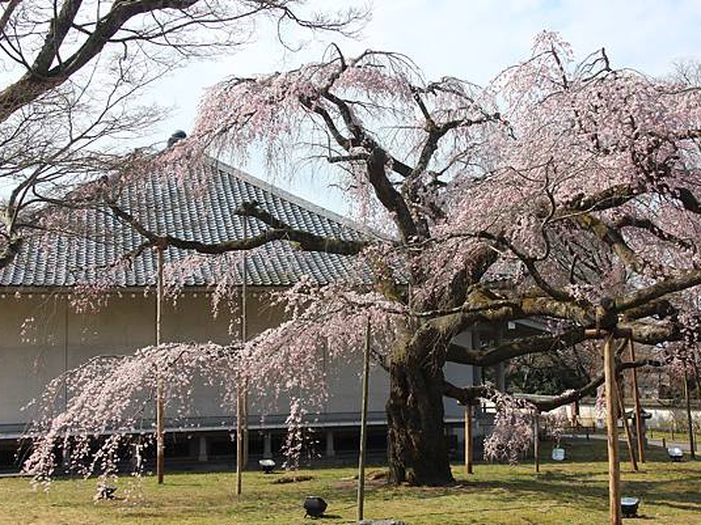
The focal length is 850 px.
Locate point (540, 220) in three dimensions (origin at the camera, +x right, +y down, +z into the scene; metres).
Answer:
(2.28, -0.50, 10.22)

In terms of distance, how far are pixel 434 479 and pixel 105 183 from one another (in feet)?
21.5

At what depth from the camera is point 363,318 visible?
434 inches

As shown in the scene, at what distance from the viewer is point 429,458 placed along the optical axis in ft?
43.0

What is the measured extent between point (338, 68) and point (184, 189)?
6928 millimetres

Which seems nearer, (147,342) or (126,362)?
(126,362)

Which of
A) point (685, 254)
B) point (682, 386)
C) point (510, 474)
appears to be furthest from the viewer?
point (682, 386)

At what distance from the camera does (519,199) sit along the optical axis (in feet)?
33.0

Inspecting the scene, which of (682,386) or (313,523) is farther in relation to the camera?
(682,386)

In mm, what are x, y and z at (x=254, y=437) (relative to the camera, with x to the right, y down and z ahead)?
(-2070, 3800, 18487)

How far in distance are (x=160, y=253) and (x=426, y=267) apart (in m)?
4.63

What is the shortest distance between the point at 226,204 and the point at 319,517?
11354 millimetres

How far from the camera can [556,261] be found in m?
11.8

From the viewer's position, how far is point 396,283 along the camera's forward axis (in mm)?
13354

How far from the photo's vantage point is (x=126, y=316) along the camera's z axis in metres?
18.1

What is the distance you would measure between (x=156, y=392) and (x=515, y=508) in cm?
505

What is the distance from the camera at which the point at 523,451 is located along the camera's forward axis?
16.2m

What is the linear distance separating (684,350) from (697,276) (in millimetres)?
2766

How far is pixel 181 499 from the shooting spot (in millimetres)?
12623

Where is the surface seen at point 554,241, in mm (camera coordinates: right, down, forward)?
(2770, -284, 11539)

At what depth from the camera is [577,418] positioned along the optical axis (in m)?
25.3

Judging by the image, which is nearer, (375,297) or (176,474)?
(375,297)

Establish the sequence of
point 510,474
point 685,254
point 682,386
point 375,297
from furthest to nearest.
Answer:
point 682,386 > point 510,474 > point 375,297 > point 685,254
